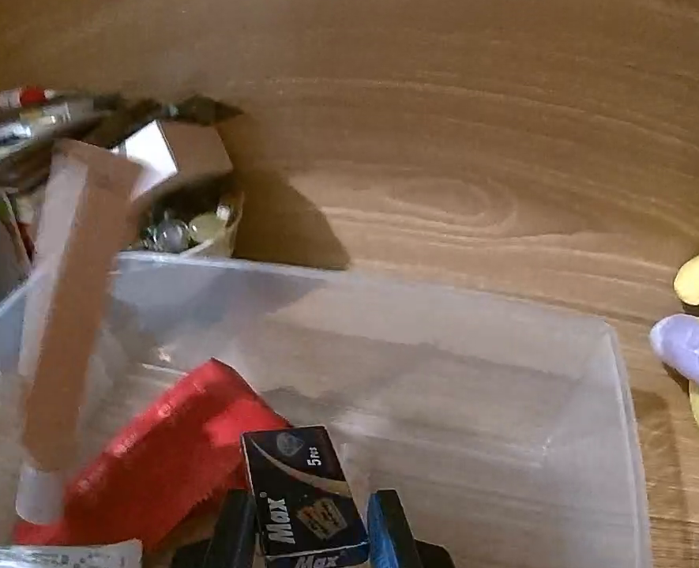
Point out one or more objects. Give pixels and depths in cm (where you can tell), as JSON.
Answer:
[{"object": "red packet", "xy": [173, 446], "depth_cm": 18.0}, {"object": "small tube", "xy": [54, 561], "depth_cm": 13.8}, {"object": "pink flat tube", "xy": [70, 320]}, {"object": "dark blue Max box", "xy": [303, 502], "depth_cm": 11.8}, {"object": "clear plastic bin", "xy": [623, 430]}]

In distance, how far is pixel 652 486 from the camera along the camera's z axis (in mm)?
191

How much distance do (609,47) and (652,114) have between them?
0.04 meters

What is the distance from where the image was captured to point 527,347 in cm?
18.8

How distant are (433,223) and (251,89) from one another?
14.2cm

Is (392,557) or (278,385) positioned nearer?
(392,557)

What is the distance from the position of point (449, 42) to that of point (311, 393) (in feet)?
0.68

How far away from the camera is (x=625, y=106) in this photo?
23.6 centimetres

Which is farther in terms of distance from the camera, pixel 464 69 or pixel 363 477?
pixel 464 69

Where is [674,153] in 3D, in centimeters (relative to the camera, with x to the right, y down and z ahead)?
(19.2, -8.8, 23.8)

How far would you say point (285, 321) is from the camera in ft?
0.70

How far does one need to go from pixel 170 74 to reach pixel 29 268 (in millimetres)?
157

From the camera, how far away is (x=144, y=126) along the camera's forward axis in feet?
0.81

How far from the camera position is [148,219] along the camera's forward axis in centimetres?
27.4

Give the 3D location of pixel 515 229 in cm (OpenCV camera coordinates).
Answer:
(10.4, -3.7, 29.7)

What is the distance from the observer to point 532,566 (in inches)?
6.27

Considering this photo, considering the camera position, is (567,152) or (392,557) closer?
(392,557)

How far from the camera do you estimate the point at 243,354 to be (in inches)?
9.04
